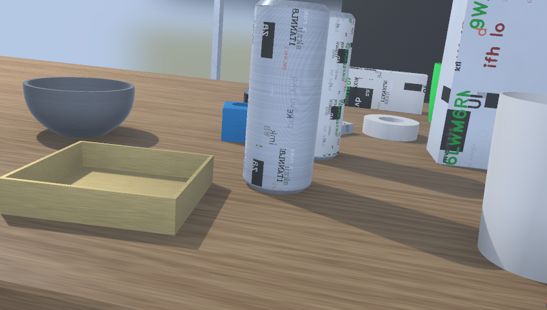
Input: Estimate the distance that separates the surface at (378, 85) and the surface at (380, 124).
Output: 225 millimeters.
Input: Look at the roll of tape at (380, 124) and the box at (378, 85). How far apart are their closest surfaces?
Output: 159 millimeters.
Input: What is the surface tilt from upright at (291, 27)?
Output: 0 degrees.
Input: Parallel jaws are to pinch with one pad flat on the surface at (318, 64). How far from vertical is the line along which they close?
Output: 90 degrees.
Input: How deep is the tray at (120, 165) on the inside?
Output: 19 millimeters.
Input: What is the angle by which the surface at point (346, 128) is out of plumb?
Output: 1 degree.
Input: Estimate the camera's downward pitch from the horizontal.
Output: 16 degrees.
